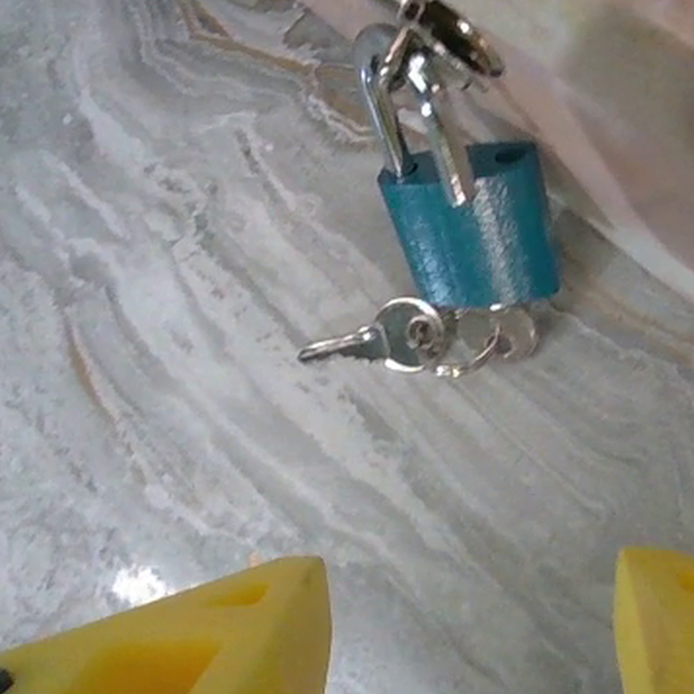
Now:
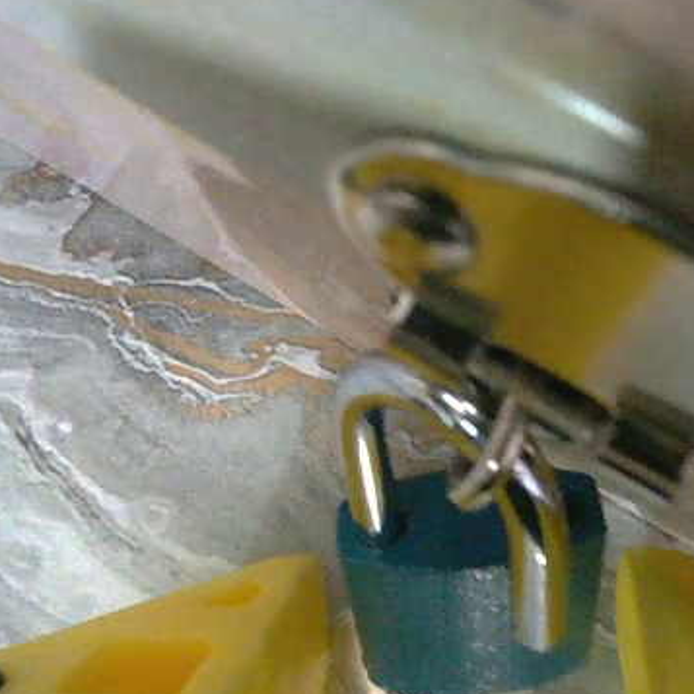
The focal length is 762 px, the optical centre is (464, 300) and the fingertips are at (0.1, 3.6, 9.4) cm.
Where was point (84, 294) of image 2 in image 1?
[292, 69]
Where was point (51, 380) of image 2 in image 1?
[265, 119]
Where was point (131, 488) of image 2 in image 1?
[299, 188]
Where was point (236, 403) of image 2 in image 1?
[367, 143]
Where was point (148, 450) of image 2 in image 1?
[312, 166]
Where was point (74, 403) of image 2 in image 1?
[276, 134]
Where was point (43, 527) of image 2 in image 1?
[249, 204]
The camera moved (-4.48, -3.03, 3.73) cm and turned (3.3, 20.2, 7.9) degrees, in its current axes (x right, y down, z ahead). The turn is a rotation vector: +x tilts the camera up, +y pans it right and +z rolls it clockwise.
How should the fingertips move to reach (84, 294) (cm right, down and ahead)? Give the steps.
Same point in image 1: (292, 69)
Lens distortion: small
Without the rotation = (292, 69) rotated by (-3.3, -20.2, -7.9) degrees = (-57, 132)
Disparity in y = 132 − 294 = -162 px
Pixels from centre = 132 − 300 = -168 px
Depth = (focal length × move down − pixels from centre × move ahead) ÷ disparity = (762 × (-3.03) − (-168) × 3.73) ÷ (-162) = (-2308.86 − (-626.64)) ÷ (-162) = -1682.22 ÷ (-162) = 10.4 cm
Right of the camera = (x − centre x) × depth ÷ focal length = (84 − 464) × 10.4 ÷ 762 = -5.2 cm
Down from the camera = (y − centre y) × depth ÷ focal length = (294 − 300) × 10.4 ÷ 762 = -0.1 cm
From the fingertips = (right, down, depth) − fingertips = (-5.2, -0.1, 10.4) − (0.1, 3.6, 9.4) = (-5.3, -3.7, 1.0) cm
Between the fingers? no
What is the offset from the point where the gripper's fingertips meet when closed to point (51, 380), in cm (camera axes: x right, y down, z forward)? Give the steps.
Same point in image 1: (265, 119)
Lens distortion: small
Without the rotation = (265, 119) rotated by (-3.3, -20.2, -7.9) degrees = (-87, 191)
Disparity in y = 191 − 380 = -189 px
Pixels from centre = 191 − 300 = -109 px
Depth = (focal length × move down − pixels from centre × move ahead) ÷ disparity = (762 × (-3.03) − (-109) × 3.73) ÷ (-189) = (-2308.86 − (-406.57)) ÷ (-189) = -1902.29 ÷ (-189) = 10.1 cm
Right of the camera = (x − centre x) × depth ÷ focal length = (51 − 464) × 10.1 ÷ 762 = -5.5 cm
Down from the camera = (y − centre y) × depth ÷ focal length = (380 − 300) × 10.1 ÷ 762 = 1.1 cm
From the fingertips = (right, down, depth) − fingertips = (-5.5, 1.1, 10.1) − (0.1, 3.6, 9.4) = (-5.6, -2.5, 0.7) cm
Between the fingers? no
